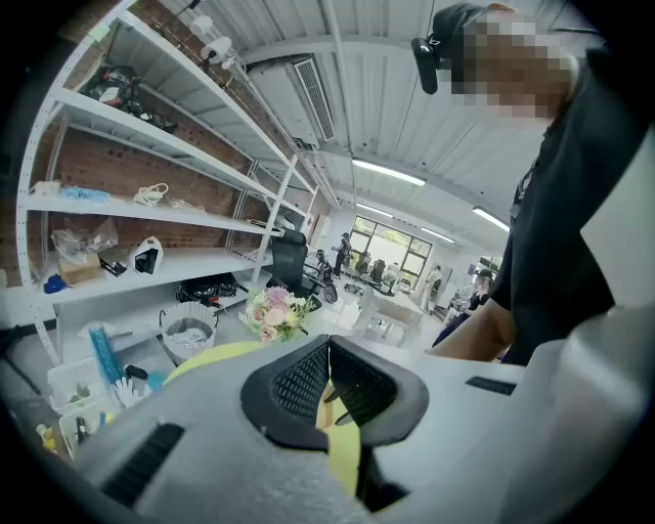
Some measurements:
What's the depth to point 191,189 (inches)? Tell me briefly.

From where the picture was taken, point 191,189 is about 48.0 inches away.

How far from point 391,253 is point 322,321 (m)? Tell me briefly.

Point 322,321 and point 391,253 sit about 3.532 meters from each other.

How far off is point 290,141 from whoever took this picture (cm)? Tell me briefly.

From the viewpoint of this photo, point 290,141 is 221.5 centimeters away.

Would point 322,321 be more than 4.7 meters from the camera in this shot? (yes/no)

no

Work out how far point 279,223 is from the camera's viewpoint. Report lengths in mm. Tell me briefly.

Measured from the camera, point 279,223 is 2389 millimeters away.

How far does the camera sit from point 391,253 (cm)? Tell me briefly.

Point 391,253 lies at roughly 489.9 centimeters from the camera.

